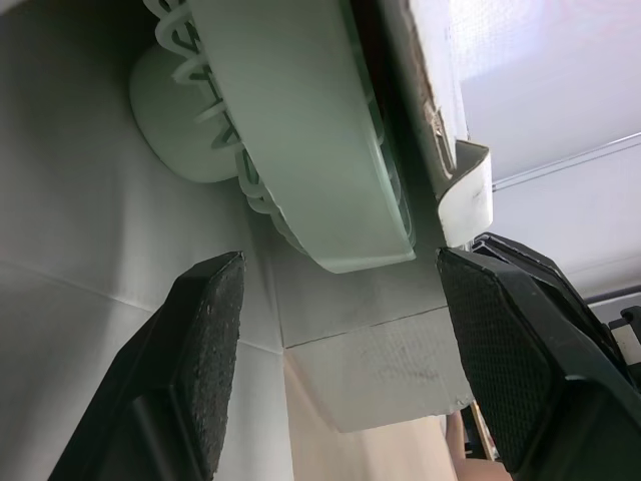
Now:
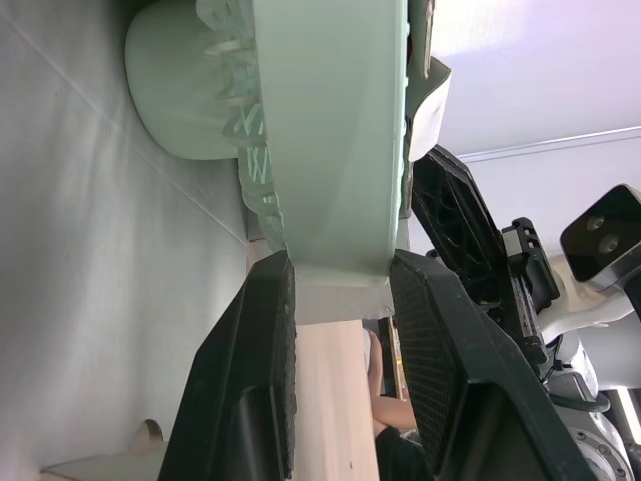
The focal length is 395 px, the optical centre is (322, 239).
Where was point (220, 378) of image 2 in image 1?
on the gripper
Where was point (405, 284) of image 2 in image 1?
on the gripper
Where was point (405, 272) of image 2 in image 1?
on the gripper
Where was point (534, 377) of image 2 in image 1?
on the gripper
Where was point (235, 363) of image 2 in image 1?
on the gripper
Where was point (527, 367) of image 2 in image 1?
on the gripper
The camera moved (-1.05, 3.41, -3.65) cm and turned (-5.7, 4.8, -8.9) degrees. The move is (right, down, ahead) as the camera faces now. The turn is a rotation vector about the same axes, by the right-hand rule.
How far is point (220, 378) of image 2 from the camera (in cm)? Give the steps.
Match in image 1: it moves with the camera, so can't triangulate
Estimated depth ≈ 6.2 cm
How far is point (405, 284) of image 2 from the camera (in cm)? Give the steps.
Match in image 1: it moves with the camera, so can't triangulate
Estimated depth ≈ 8.4 cm
